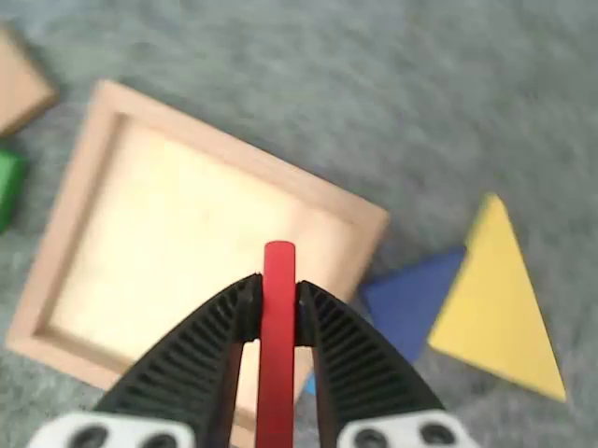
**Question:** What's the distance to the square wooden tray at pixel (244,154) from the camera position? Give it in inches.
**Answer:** 6.9 inches

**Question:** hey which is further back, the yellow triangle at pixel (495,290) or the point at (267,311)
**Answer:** the yellow triangle at pixel (495,290)

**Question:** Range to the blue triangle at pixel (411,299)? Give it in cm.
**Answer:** 18.8 centimeters

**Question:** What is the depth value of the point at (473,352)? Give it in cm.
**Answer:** 19.1 centimeters

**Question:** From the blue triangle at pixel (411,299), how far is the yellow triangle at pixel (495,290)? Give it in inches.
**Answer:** 1.5 inches

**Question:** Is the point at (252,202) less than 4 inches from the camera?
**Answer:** no

